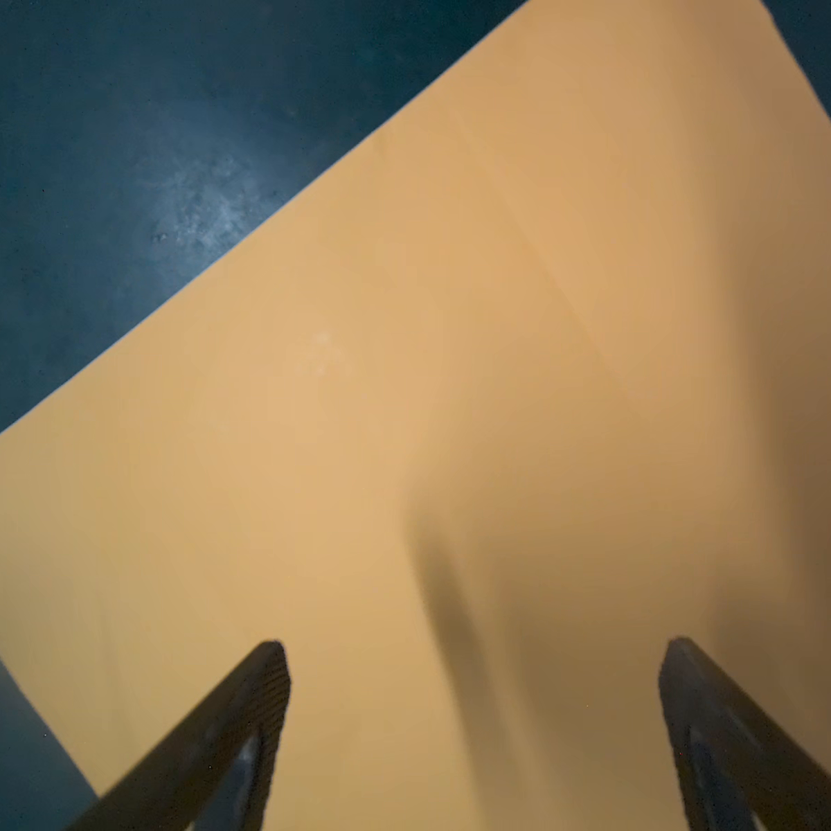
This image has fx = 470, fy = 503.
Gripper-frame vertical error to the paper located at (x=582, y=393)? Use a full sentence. The TCP, moving up or down in the gripper frame to center on the paper located at (x=582, y=393), needs to go 3.0 cm up.
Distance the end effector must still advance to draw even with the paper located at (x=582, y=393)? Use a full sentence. In the gripper's forward direction, the gap from the tips to the paper located at (x=582, y=393) measures 6.3 cm.
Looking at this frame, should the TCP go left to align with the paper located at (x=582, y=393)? Nope.
